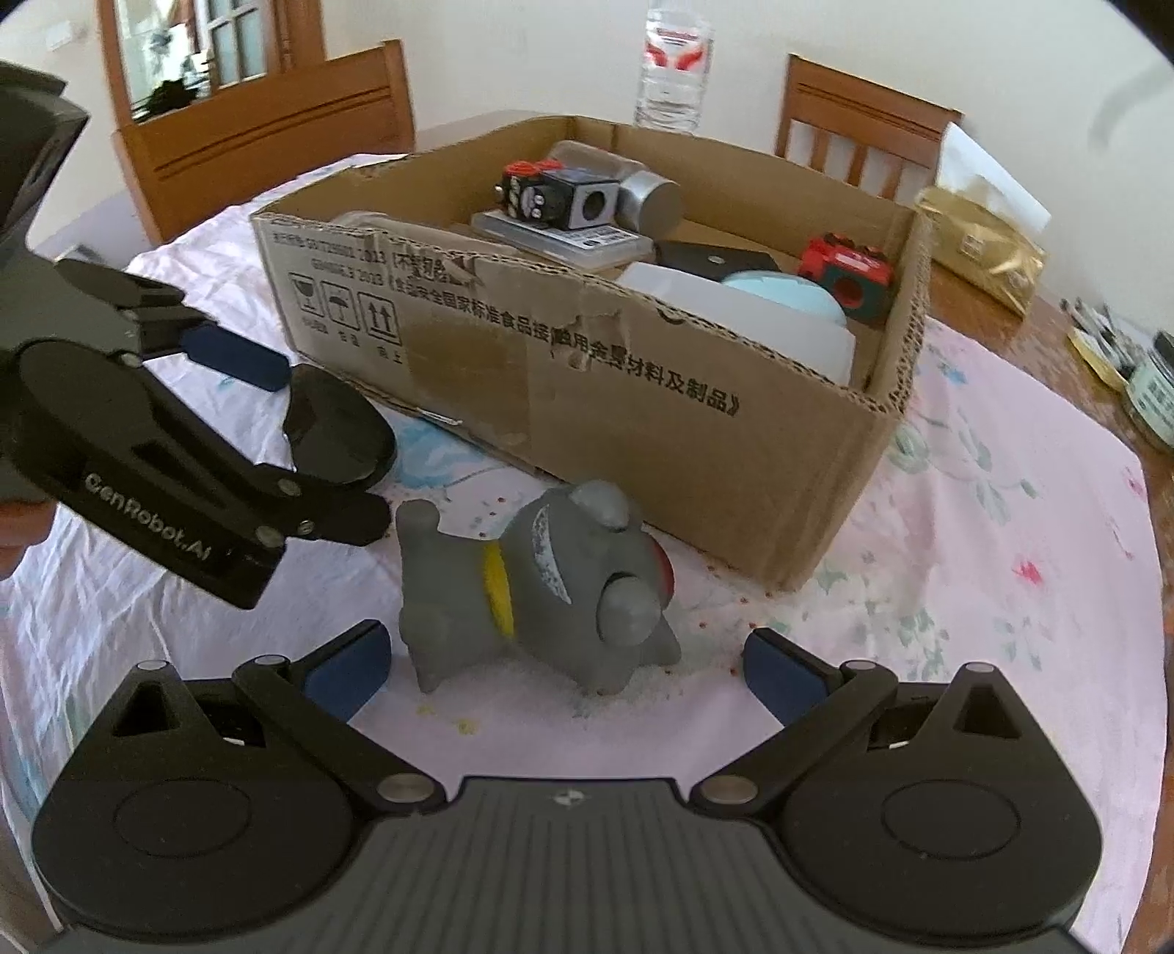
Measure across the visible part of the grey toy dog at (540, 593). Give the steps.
Physical size ≈ 6.2 cm
Edge pixels: (403, 606), (673, 581)
Apparent size = √((673 − 403)² + (606 − 581)²) = 271 px
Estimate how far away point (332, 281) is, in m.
0.18
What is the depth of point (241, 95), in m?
0.41
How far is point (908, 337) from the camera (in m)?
0.13
